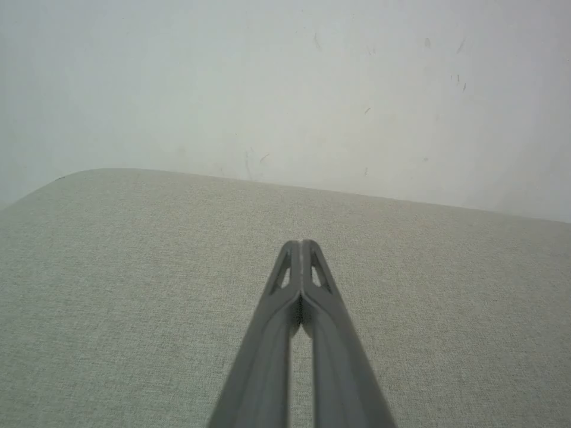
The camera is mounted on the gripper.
Of the spot at pixel [365, 241] and the spot at pixel [558, 184], which lies nearer to the camera? Answer in a sentence.
Answer:
In this photo, of the spot at pixel [365, 241] and the spot at pixel [558, 184], the one closer to the camera is the spot at pixel [365, 241].
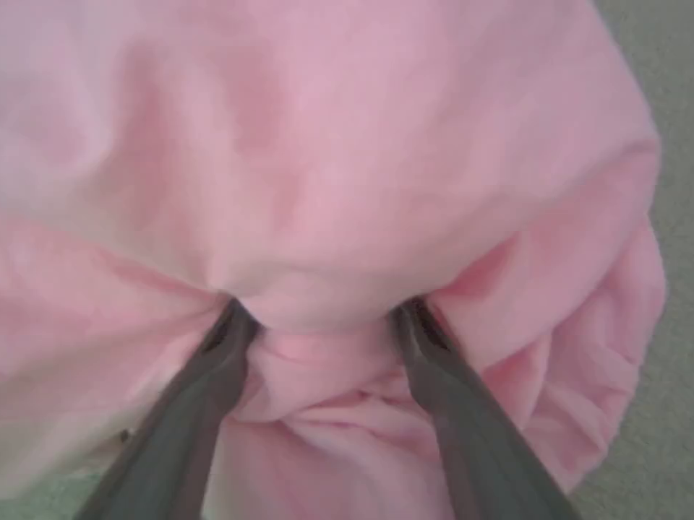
Of the spot at pixel [176, 474] and the spot at pixel [684, 70], which lies nearer to the camera? Answer in a sentence.
Answer:
In this photo, of the spot at pixel [176, 474] and the spot at pixel [684, 70], the one closer to the camera is the spot at pixel [176, 474].
